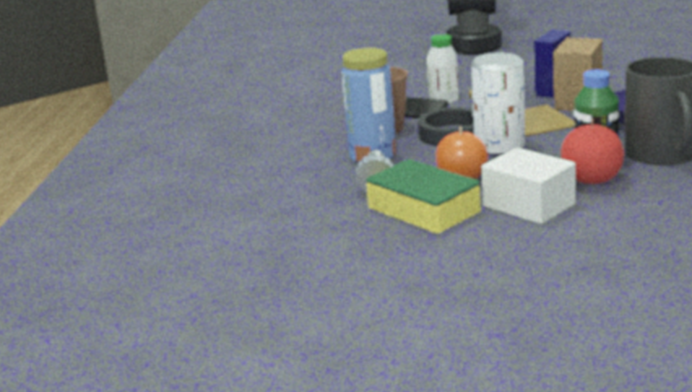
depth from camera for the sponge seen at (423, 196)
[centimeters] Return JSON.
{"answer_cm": 109.8}

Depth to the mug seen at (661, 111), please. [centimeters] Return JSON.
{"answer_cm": 118.2}

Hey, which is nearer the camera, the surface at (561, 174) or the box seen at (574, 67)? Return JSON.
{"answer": "surface at (561, 174)"}

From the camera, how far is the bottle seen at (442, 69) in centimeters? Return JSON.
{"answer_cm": 147.2}

